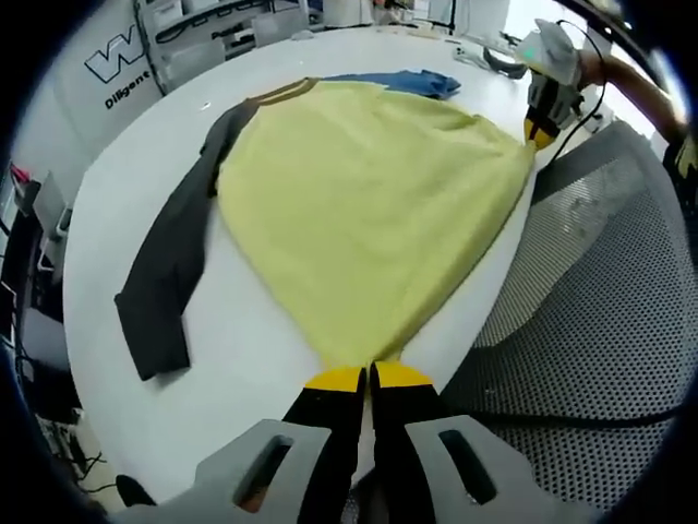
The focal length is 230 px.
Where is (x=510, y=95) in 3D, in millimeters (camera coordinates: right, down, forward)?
(383, -407, 357)

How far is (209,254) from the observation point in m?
0.17

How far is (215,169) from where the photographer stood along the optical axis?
20.3 centimetres

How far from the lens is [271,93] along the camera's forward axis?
30.3cm

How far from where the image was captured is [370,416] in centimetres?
11.6

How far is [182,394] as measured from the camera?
117 mm

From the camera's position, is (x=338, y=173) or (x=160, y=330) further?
(x=338, y=173)

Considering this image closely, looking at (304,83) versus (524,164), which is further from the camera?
(304,83)

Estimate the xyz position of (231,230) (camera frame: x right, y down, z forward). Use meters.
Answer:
(-0.104, -0.026, 0.175)

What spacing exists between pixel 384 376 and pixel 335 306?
65 millimetres

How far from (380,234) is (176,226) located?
7.67 inches

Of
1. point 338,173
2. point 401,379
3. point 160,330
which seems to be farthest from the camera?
point 338,173

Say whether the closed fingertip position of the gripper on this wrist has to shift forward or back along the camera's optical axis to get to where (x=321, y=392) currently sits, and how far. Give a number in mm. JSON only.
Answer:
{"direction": "back", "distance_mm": 41}

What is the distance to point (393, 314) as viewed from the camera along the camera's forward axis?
0.466ft

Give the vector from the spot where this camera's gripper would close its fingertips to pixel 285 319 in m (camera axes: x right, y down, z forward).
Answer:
(-0.044, -0.012, 0.022)

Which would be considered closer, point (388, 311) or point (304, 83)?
point (388, 311)

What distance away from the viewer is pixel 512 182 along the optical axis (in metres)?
0.19

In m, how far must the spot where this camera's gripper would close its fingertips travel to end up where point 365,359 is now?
0.01

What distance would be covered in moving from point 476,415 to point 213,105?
23.55 inches

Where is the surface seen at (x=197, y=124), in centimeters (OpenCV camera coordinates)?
(-28.1, -24.5, 29.0)

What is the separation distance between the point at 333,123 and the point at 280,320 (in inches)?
8.92

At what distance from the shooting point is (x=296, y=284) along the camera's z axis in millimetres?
156

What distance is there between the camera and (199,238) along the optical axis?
0.17m

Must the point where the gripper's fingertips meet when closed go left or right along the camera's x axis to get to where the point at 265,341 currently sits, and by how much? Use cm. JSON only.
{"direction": "left", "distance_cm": 5.7}

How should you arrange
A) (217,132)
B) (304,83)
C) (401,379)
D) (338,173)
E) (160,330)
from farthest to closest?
1. (304,83)
2. (217,132)
3. (338,173)
4. (160,330)
5. (401,379)

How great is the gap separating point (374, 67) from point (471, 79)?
0.797ft

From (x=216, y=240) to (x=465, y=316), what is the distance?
207 millimetres
